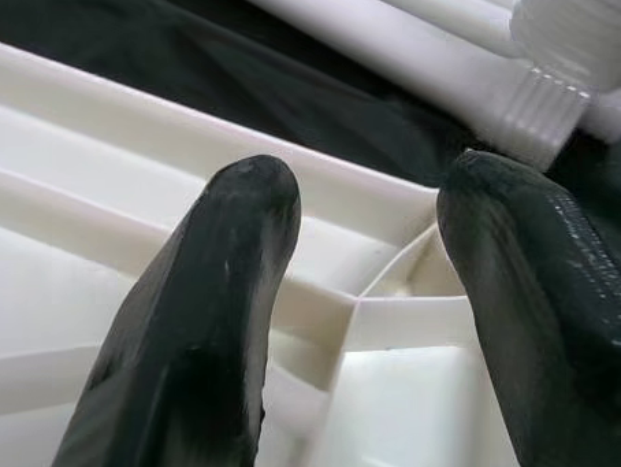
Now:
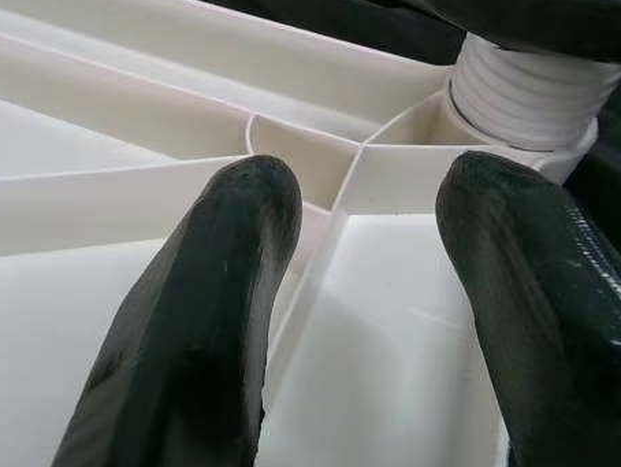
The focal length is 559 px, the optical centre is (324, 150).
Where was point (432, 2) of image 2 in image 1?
moved
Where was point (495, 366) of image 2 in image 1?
on the gripper
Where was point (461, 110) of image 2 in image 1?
hidden
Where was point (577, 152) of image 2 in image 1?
hidden
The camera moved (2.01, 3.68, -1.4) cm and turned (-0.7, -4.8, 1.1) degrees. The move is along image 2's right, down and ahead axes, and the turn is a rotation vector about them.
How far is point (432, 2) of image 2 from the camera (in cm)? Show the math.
Match in image 1: it moved, so can't triangulate
Estimated depth ≈ 15.5 cm
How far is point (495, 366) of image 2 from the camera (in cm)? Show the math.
Match in image 1: it moves with the camera, so can't triangulate
Estimated depth ≈ 7.7 cm
